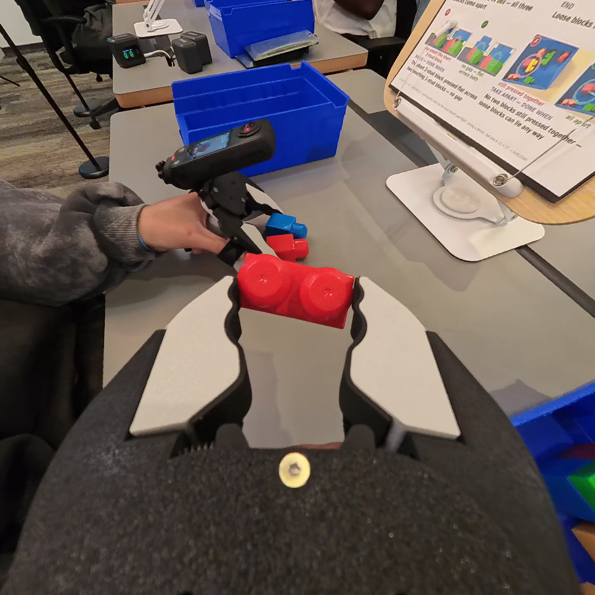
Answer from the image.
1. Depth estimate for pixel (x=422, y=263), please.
About 36.4 centimeters
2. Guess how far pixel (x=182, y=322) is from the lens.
About 9.3 centimeters
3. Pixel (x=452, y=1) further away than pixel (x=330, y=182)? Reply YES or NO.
NO
